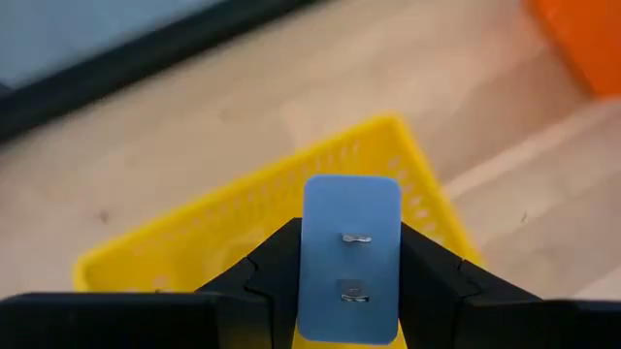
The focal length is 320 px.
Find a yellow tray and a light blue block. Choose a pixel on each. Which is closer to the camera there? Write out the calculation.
Yellow tray: pixel (165, 258), depth ≈ 16.8 cm
Light blue block: pixel (352, 203), depth ≈ 8.6 cm
Compare the depths: 8.6 < 16.8
Answer: light blue block
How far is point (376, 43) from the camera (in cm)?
20.4
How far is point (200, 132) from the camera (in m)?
0.190
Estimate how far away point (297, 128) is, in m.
0.193
